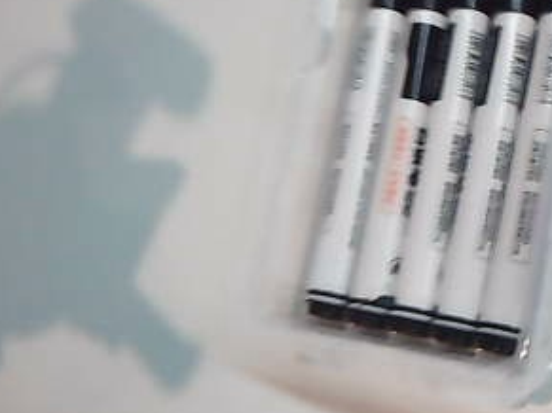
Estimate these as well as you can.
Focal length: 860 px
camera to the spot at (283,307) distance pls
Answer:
32.0 cm
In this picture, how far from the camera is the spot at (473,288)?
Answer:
27.1 cm
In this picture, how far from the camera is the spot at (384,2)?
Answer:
31.0 cm
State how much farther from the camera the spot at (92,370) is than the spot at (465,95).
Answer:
6.8 cm
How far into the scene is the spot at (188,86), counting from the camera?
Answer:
36.5 cm
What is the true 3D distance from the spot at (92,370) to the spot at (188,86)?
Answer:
12.3 cm
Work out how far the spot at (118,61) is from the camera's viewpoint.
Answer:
38.6 cm
